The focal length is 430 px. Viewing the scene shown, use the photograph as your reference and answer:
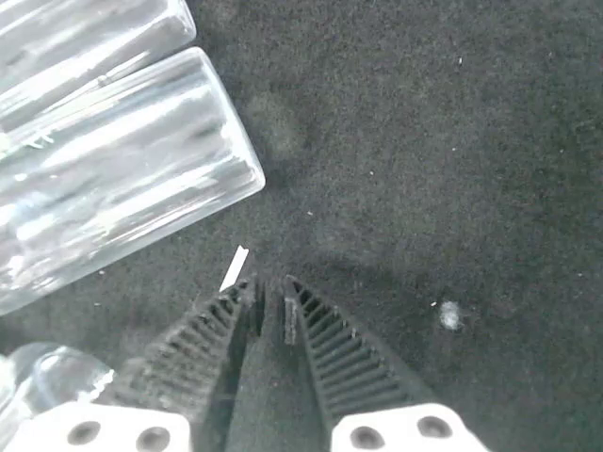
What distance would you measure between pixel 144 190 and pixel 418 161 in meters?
0.090

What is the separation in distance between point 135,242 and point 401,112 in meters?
0.098

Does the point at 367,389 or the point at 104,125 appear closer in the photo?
the point at 367,389

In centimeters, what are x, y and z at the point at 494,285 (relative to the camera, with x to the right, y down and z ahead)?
(6.4, 2.1, 14.0)

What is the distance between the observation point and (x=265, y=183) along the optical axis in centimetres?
14.2

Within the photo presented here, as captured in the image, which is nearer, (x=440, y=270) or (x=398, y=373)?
(x=398, y=373)

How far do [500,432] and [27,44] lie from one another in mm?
197

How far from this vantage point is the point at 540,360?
138 millimetres

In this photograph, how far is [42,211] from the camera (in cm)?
13.3

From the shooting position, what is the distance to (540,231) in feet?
0.461

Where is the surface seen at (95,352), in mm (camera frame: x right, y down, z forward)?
(-64, 42, 137)

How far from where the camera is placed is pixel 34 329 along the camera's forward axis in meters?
0.139

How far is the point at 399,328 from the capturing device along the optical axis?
13.9 centimetres

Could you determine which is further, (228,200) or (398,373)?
(228,200)

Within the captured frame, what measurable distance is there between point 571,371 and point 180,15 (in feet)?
0.563

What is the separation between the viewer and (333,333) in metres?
0.104

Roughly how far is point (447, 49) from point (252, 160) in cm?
7.5

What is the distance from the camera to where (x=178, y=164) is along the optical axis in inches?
5.39

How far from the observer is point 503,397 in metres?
0.138

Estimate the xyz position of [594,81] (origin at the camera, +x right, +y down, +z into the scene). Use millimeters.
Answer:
(100, -46, 142)
